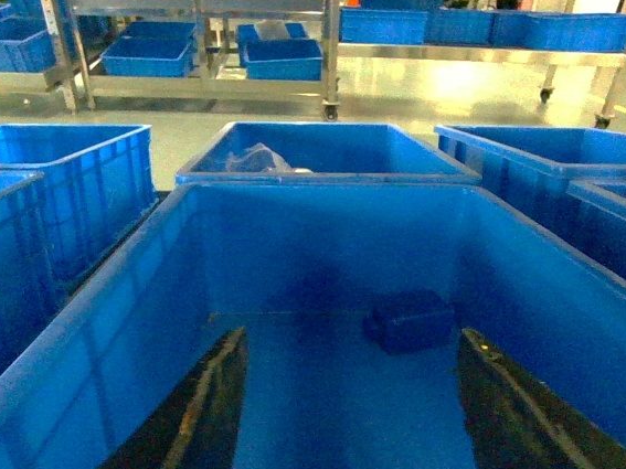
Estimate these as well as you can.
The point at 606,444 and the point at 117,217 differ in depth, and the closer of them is the point at 606,444.
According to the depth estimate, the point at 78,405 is eight inches from the camera.
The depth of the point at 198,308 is nineteen inches.
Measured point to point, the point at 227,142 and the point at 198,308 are sixteen inches apart.
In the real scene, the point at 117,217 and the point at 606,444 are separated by thirty-one inches, point to point.
